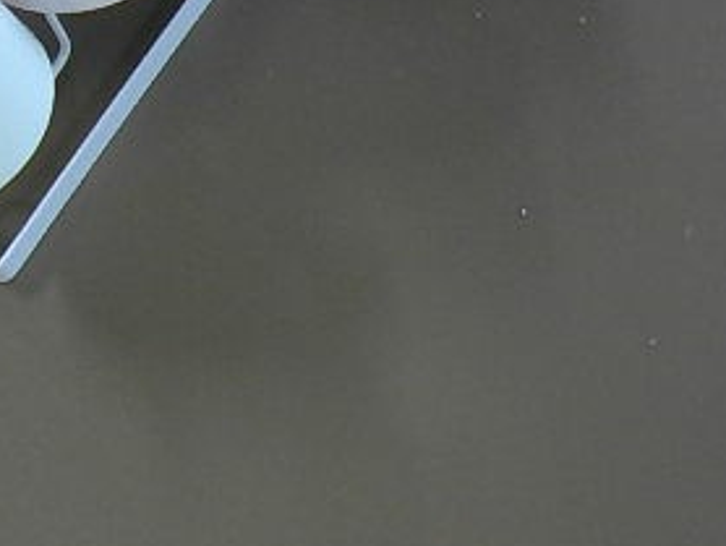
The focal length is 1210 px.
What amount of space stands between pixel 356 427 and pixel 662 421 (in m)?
0.108

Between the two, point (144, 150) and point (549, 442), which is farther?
point (144, 150)

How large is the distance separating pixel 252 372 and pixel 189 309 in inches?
1.27

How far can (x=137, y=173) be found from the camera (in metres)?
0.456

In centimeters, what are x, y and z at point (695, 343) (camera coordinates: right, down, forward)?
(11.8, 2.5, 42.4)

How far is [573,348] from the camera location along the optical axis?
427 millimetres

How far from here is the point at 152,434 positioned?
43.2 cm

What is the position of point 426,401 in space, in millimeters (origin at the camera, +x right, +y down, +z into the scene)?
(23, 45, 427)

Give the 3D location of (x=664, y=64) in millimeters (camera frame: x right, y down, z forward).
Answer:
(112, -77, 451)

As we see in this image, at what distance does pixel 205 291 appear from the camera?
1.454ft

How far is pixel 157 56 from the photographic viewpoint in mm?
462

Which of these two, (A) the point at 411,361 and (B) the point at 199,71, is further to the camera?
(B) the point at 199,71

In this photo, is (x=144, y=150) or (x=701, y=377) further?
(x=144, y=150)

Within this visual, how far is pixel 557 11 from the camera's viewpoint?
45.9 cm

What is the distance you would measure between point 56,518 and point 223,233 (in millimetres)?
116

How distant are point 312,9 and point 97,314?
5.43 inches

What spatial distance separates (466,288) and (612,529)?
0.100 meters

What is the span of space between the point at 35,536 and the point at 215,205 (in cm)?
13.3

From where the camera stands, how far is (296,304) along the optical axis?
1.442 feet

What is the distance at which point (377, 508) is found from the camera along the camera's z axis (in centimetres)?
41.9

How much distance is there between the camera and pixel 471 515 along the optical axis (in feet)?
1.363
